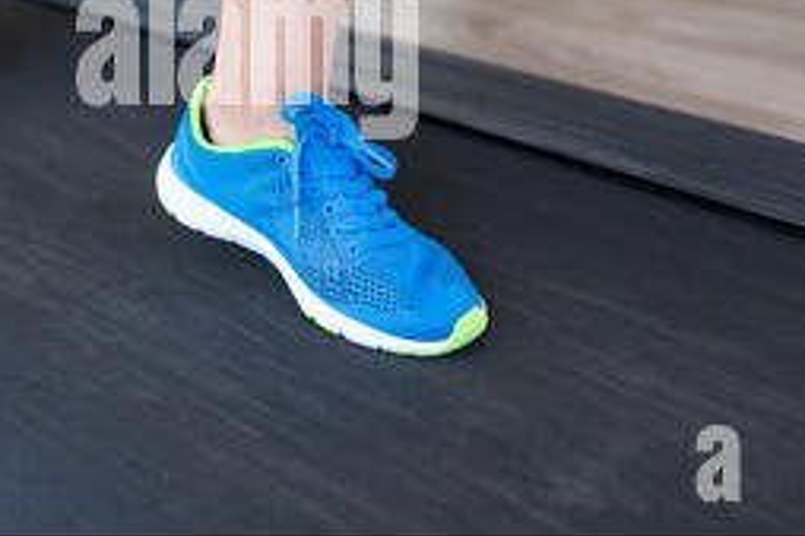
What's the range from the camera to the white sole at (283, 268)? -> 1113 mm.
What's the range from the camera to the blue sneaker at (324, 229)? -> 1085 mm.
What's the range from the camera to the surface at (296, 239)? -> 1105 mm.
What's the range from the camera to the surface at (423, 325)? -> 1052 mm.
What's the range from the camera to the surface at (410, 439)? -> 984 mm.
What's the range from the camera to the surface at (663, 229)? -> 1185 mm.
